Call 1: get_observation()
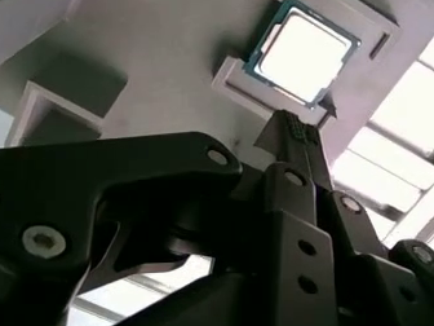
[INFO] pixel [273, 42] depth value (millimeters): 216
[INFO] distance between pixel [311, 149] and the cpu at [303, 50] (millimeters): 77
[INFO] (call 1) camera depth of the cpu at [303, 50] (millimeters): 216
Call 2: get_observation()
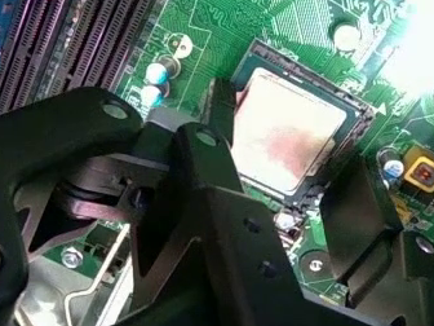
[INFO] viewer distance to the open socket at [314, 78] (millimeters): 149
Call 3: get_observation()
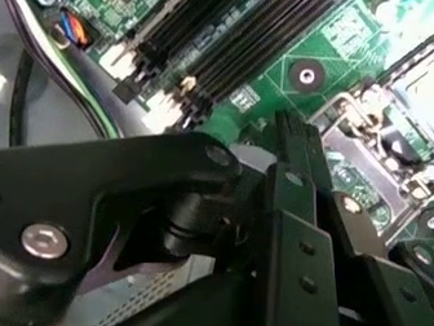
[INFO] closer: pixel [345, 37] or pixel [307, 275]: pixel [307, 275]
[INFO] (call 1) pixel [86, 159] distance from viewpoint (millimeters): 97
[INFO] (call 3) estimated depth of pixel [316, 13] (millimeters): 154
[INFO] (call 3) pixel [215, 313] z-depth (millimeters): 79
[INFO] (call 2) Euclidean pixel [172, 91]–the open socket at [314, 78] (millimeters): 43
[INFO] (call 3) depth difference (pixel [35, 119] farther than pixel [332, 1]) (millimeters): 46
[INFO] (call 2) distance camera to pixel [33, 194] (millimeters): 89
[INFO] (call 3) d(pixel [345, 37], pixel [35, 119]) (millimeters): 117
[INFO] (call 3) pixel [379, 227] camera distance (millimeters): 190
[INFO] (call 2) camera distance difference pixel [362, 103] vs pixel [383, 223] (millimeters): 29
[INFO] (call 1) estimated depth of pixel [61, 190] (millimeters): 87
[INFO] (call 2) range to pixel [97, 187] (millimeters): 107
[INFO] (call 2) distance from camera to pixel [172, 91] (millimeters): 156
